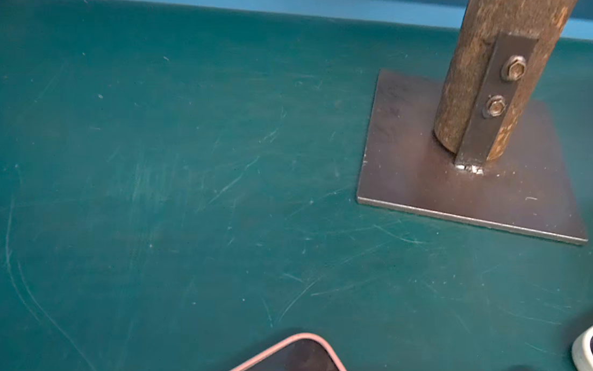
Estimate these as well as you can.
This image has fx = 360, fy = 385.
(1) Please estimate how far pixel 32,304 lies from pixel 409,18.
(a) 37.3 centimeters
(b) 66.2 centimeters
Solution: (a)
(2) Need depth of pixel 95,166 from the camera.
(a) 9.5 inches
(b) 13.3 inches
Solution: (a)
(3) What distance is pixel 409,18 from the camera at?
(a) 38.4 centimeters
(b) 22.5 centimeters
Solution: (a)
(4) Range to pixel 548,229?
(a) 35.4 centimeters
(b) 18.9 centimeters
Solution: (b)
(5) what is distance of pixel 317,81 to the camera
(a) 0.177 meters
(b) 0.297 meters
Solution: (b)
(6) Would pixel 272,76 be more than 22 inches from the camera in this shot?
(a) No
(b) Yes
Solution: (a)
